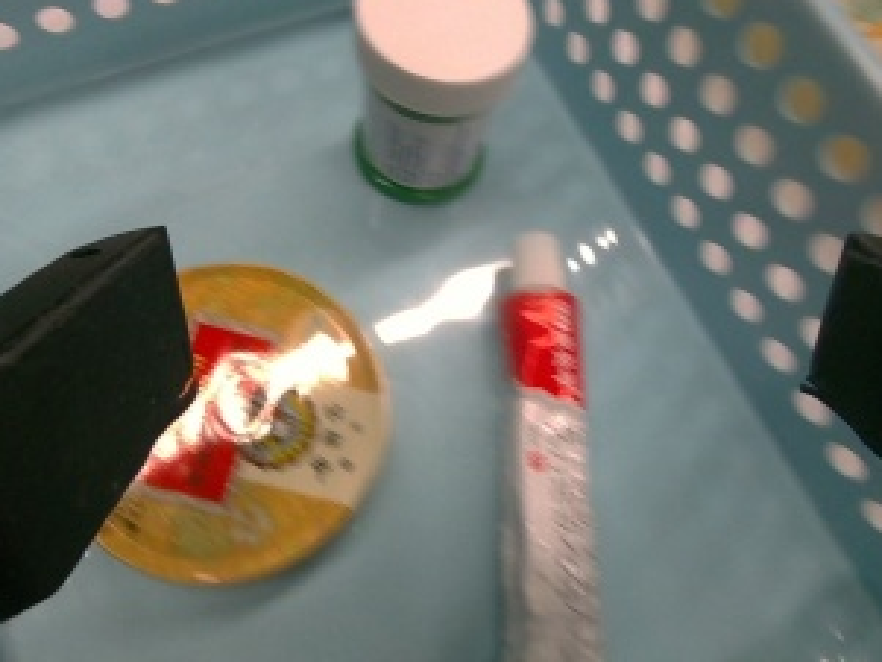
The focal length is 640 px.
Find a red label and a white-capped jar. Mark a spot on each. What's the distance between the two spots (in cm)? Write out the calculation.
Red label: at (540, 314), depth ≈ 15.9 cm
White-capped jar: at (441, 10), depth ≈ 14.4 cm
Offset across the image ≈ 7.3 cm
Depth offset = 15.9 - 14.4 = 1.5 cm
Total distance = sqrt(offset across the image^2 + depth offset^2) = sqrt(7.3^2 + 1.5^2) = 7.5 cm
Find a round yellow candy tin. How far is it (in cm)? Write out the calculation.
Position in the image: (256, 478)
Edge pixels: (214, 581), (307, 285)
Size in the image = sqrt((307 - 214)^2 + (581 - 285)^2) = 310 px
Physical size ≈ 6.6 cm
Distance = focal length * physical size / size in the image = 640 * 6.6 / 310 = 13.6 cm
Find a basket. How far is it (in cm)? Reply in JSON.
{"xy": [83, 98], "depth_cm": 18.8}
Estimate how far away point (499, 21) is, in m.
0.145
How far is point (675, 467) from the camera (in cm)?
17.2
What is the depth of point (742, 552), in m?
0.166
